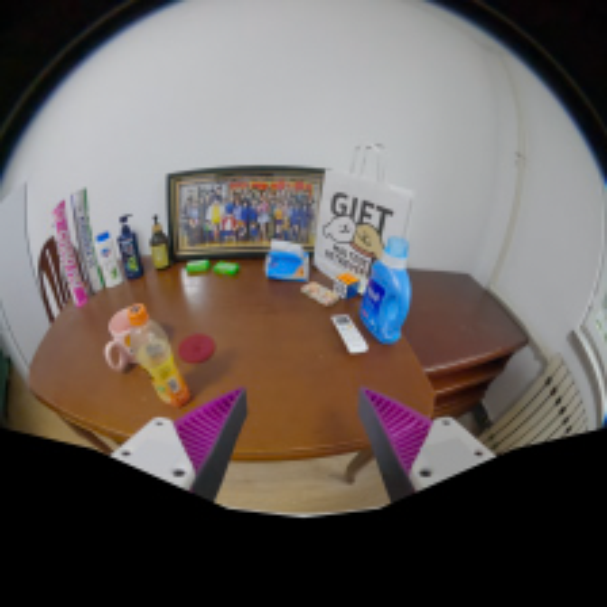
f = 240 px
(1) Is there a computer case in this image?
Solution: no
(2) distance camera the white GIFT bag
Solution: 637 millimetres
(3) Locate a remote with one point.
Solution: 348,331
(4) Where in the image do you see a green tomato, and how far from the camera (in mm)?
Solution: I don't see any green tomato in this image.
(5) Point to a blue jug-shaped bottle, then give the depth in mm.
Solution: 388,291, 516 millimetres
